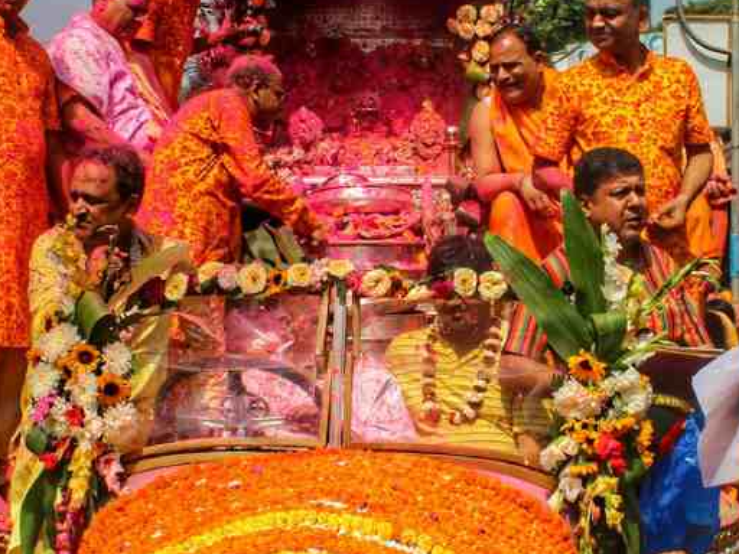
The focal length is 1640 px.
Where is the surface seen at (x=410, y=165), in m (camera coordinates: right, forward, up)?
(0.20, 7.93, 0.54)

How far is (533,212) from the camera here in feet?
22.1

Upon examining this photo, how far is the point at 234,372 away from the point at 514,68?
7.68 ft

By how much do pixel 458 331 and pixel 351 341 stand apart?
0.33 m

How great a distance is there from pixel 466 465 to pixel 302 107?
3.77 metres

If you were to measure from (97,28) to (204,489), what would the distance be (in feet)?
11.2

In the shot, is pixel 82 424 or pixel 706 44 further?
pixel 706 44

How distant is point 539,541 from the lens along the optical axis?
14.0ft

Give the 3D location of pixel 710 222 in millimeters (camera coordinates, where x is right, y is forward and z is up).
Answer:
(1413, 6838, 223)

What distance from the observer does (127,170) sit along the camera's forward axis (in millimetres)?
5752

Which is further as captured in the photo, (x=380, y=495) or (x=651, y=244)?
(x=651, y=244)

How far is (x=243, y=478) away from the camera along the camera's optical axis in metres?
4.39

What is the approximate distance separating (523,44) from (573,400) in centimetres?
264

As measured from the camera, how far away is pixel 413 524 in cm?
402

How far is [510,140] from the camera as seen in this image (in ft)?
22.5

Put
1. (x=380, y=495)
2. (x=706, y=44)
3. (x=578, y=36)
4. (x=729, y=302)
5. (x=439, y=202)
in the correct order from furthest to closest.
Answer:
(x=578, y=36)
(x=706, y=44)
(x=439, y=202)
(x=729, y=302)
(x=380, y=495)

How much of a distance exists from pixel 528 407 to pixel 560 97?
2251mm

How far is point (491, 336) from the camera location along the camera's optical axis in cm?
509

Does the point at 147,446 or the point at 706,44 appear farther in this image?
the point at 706,44

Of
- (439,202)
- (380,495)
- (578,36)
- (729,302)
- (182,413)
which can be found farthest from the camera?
(578,36)

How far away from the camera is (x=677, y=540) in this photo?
5042 millimetres

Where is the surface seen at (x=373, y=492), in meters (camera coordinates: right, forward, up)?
(0.01, 4.19, -0.55)

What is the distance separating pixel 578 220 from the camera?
15.7 ft
